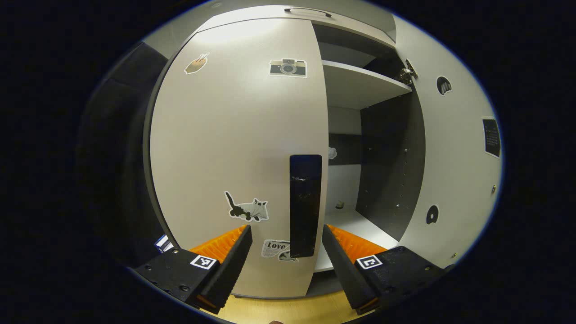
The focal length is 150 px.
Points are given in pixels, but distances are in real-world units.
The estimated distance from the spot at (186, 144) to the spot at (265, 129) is 4.2 inches.
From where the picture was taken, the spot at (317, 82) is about 6.1 inches away.
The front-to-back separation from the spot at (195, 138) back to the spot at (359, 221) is 10.5 inches.
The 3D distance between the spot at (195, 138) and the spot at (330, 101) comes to 15.6 inches.
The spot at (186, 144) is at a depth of 5.8 inches.
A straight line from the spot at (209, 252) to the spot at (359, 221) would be 18.8 inches long.
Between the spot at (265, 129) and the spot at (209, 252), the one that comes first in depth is the spot at (209, 252).
